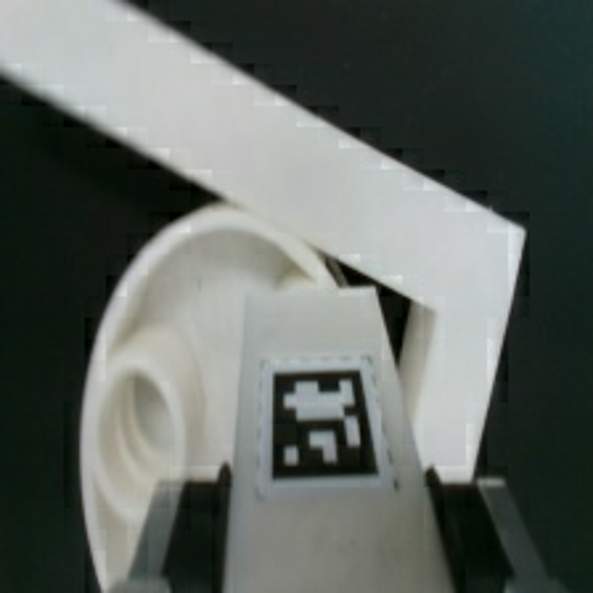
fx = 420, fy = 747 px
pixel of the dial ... Not visible.
further back: point <197, 361> or the white bar at <319, 165> ... Point <197, 361>.
viewer distance to point <54, 403> ... 0.17 m.
